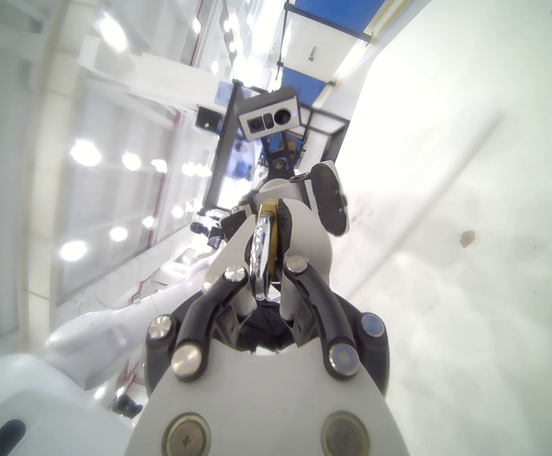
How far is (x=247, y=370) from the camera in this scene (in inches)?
2.28

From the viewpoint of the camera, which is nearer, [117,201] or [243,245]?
[243,245]

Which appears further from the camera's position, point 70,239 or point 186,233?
point 186,233

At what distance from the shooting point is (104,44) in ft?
8.86

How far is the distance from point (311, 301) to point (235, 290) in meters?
0.03

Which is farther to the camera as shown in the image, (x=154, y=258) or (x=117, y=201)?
(x=154, y=258)

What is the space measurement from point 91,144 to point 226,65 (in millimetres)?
3396

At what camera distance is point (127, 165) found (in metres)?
4.09

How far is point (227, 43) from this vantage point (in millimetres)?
4607

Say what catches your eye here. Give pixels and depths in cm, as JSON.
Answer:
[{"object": "padlock", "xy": [271, 207], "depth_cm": 11.6}]

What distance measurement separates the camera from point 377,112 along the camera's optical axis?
0.38 m

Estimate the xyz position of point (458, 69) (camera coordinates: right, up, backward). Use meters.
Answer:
(0.210, 0.165, -0.209)

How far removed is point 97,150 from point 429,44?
178.89 inches

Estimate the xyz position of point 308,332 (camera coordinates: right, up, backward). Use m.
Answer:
(0.014, -0.043, -0.077)

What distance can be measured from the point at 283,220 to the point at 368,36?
3.26 m

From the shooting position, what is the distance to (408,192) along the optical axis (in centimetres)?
24.0

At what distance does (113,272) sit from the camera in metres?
4.58

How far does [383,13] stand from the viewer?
2053mm
